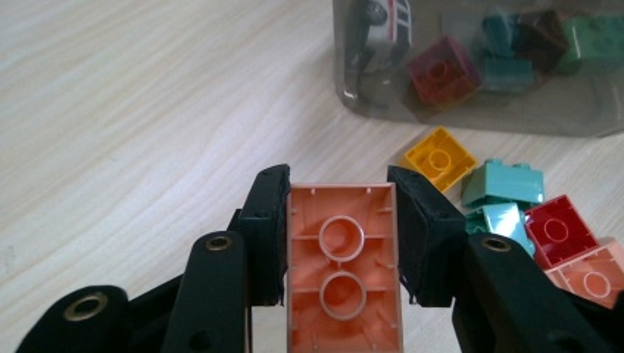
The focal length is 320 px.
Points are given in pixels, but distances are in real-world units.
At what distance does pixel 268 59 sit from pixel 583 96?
224mm

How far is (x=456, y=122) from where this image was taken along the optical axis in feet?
0.701

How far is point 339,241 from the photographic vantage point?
0.090 meters

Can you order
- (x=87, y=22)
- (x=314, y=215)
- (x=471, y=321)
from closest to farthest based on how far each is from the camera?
1. (x=471, y=321)
2. (x=314, y=215)
3. (x=87, y=22)

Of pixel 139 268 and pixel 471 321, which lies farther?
pixel 139 268

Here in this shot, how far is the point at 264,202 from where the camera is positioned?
0.268 ft

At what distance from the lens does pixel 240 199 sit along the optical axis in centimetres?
20.7

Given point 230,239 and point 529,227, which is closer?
point 230,239

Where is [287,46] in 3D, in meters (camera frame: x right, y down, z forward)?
(-0.018, -0.100, 0.243)

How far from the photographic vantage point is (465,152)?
19.0 centimetres

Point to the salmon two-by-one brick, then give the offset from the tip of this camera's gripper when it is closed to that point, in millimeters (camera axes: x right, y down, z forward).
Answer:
[342,268], offset (-1, 18, -26)

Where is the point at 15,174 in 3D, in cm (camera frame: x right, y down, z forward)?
(-20.1, -0.2, 21.5)

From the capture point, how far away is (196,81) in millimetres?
235

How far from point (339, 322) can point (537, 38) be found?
23.3 cm

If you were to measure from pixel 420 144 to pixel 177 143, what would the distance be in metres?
0.160

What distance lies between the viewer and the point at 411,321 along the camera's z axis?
18.4 centimetres

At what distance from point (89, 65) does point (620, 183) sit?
1.256 ft

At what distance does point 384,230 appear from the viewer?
0.090 metres
